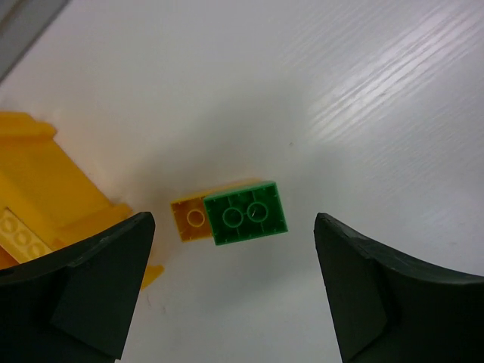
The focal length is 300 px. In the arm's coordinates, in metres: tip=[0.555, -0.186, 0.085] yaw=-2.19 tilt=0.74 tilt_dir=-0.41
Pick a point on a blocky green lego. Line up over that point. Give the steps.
Blocky green lego: pixel (247, 212)
Going straight down, the gripper lands at: (244, 203)
Gap right in the picture ≈ 0.002 m
Gap up in the picture ≈ -0.005 m
Picture right, in the arm's axes = (cos(yaw), sin(yaw)) = (cos(-2.19), sin(-2.19)) = (-0.580, -0.814)
Picture up, in the arm's axes = (-sin(yaw), cos(yaw)) = (0.814, -0.580)
Move = gap right × picture right + gap up × picture up = 0.002 × (-0.580, -0.814) + (-0.005) × (0.814, -0.580) = (-0.005, 0.001) m
Target = tip + move = (0.555, -0.186) + (-0.005, 0.001) = (0.550, -0.185) m
Length of the move = √((-0.005)² + 0.001²) = 0.005 m
Lined up already (within 0.02 m)? 0.005 < 0.02, so yes
